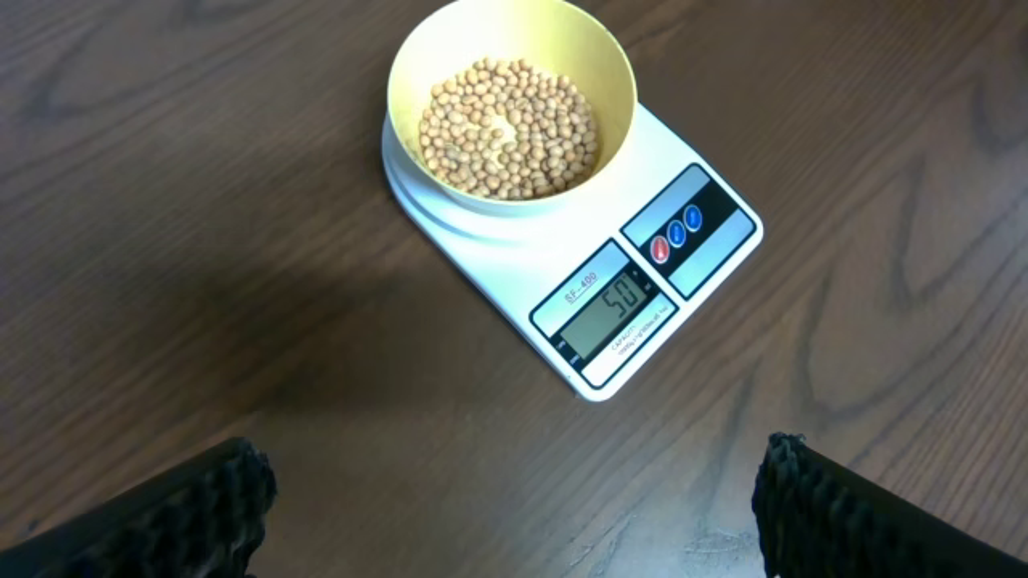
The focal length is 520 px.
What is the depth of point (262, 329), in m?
0.29
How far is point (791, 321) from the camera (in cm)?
30.6
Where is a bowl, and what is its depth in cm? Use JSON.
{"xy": [543, 31], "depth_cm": 28.8}
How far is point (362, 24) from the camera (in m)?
0.36
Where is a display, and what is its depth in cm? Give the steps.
Pixel: (615, 304)
Edge pixels: (572, 346), (637, 284)
Size in the image = √((637 - 572)² + (346 - 284)²) = 90 px
True size ≈ 5.1 cm
Depth = focal length × true size / size in the image = 520 × 5.1 / 90 = 29.5 cm
